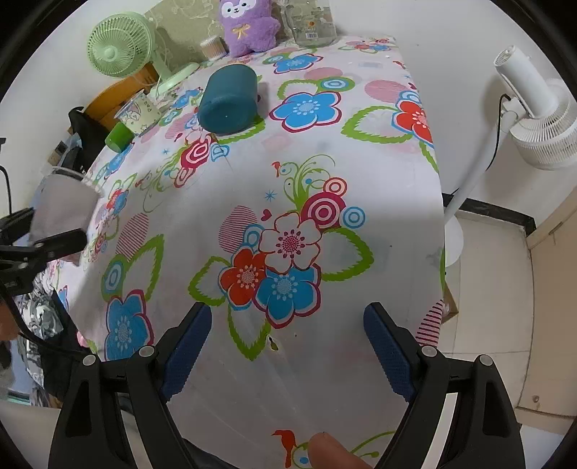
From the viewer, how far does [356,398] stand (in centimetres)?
9.8

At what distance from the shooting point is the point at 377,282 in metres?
0.122

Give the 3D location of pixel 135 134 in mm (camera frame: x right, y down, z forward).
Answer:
(-290, -214, 312)

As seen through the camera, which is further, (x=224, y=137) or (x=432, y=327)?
(x=224, y=137)

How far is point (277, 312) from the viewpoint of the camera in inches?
5.13

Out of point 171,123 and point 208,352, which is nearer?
point 208,352

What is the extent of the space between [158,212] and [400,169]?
0.227 m

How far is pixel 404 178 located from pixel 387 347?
4.79 inches

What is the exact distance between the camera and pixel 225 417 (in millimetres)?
109

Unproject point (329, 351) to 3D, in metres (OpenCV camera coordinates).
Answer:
(0.024, 0.059, 0.113)

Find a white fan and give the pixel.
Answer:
(534,123)

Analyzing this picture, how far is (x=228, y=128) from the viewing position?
0.207 m

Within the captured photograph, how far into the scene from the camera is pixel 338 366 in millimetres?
109

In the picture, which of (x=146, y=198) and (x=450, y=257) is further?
(x=450, y=257)

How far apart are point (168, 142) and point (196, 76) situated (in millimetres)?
310

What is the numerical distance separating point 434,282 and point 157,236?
227mm

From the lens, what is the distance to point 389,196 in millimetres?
141

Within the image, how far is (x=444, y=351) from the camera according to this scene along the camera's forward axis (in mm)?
620
